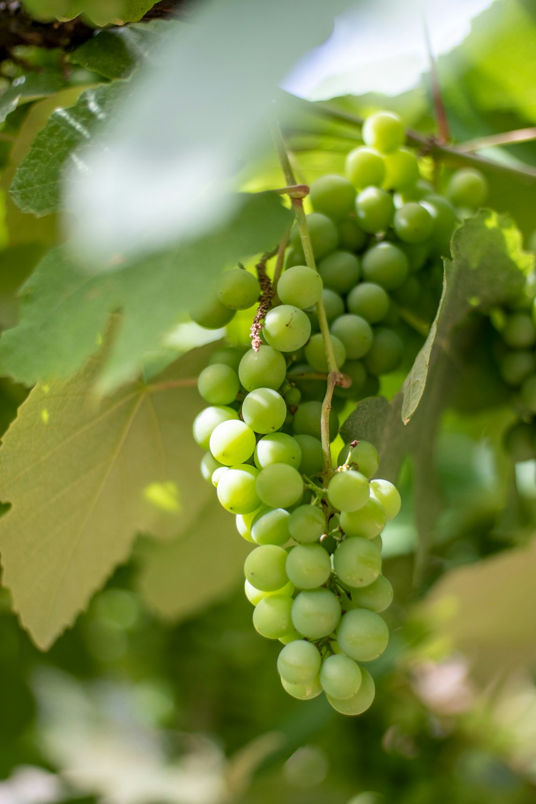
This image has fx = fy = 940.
How far does the grape stem at pixel (320, 303) lie from the point of view of this shot in m? Round it.
Answer:
Approximately 0.31 m.
